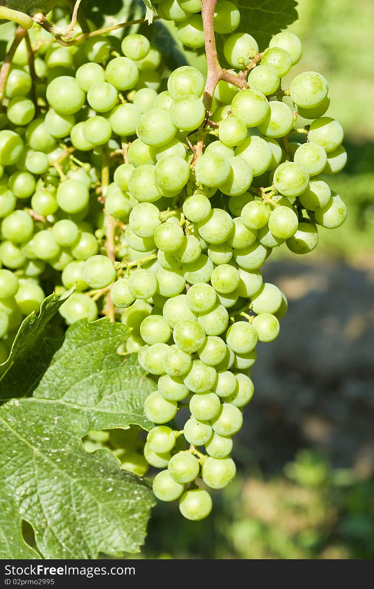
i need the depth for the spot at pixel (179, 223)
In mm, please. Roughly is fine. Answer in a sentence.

The spot at pixel (179, 223) lies at roughly 348 millimeters from the camera.

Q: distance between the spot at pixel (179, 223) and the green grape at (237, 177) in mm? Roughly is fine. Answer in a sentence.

The estimated distance from the green grape at (237, 177) to the spot at pixel (179, 223) is 27 millimeters.

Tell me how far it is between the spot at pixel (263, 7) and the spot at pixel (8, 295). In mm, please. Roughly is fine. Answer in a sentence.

The spot at pixel (263, 7) and the spot at pixel (8, 295) are 169 millimeters apart.

